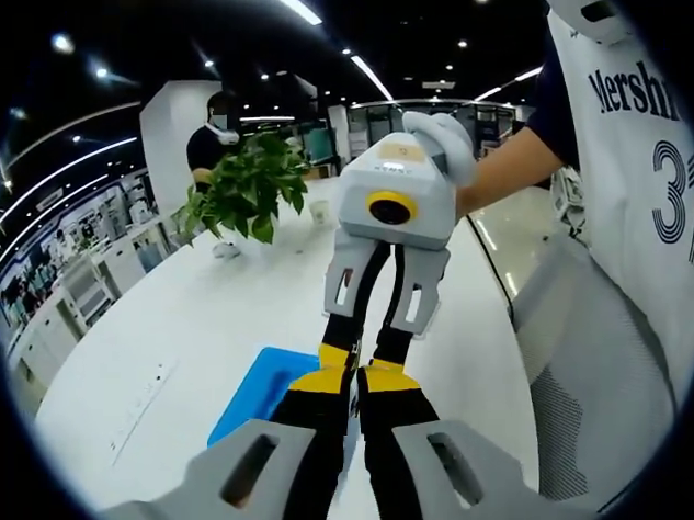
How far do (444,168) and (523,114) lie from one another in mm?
7139

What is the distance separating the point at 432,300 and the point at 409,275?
0.075ft

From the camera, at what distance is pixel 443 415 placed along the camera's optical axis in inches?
8.28

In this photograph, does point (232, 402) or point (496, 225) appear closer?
point (232, 402)

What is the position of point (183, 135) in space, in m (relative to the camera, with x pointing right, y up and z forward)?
(-2.363, 1.795, 2.352)

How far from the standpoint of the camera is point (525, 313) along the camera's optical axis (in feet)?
0.97

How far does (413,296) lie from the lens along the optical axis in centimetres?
15.2

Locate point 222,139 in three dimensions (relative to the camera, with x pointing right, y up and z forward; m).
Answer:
(-0.775, 0.741, 1.138)

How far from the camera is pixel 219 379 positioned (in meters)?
0.29

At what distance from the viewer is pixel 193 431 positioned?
0.670 ft

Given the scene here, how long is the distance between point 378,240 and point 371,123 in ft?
21.19

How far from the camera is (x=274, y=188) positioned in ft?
1.77

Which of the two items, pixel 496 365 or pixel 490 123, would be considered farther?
pixel 490 123

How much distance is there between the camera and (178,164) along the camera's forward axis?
245.0 centimetres

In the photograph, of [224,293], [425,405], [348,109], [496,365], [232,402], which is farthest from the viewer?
[348,109]

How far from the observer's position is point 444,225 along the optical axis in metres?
0.13

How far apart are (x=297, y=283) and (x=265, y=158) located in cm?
33.4

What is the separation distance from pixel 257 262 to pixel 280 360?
40.0 centimetres

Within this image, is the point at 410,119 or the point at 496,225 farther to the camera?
the point at 496,225

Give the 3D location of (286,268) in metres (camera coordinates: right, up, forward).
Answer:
(-0.154, -0.021, 0.577)

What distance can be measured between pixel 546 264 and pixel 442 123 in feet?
0.99

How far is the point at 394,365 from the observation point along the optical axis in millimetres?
135

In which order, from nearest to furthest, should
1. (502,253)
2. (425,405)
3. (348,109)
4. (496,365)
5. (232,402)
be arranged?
(425,405) → (232,402) → (496,365) → (502,253) → (348,109)
